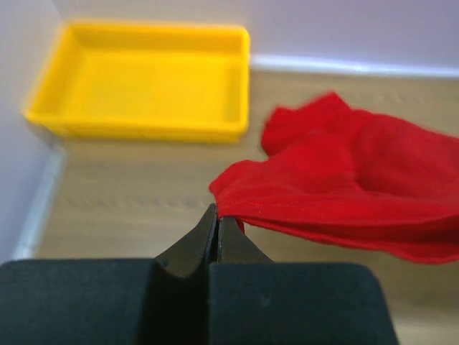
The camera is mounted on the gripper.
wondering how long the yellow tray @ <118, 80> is 14.6 inches
